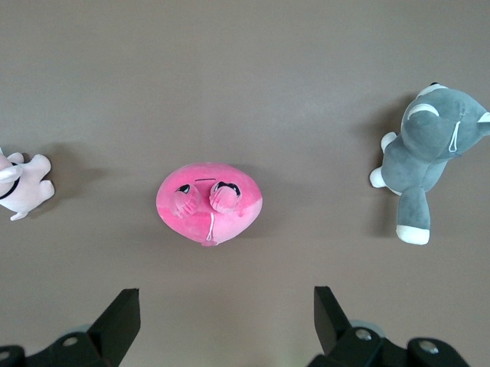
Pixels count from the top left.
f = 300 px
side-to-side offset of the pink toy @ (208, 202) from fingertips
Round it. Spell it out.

left five centimetres

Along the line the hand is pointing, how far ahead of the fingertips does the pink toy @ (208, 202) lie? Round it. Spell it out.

thirty-one centimetres

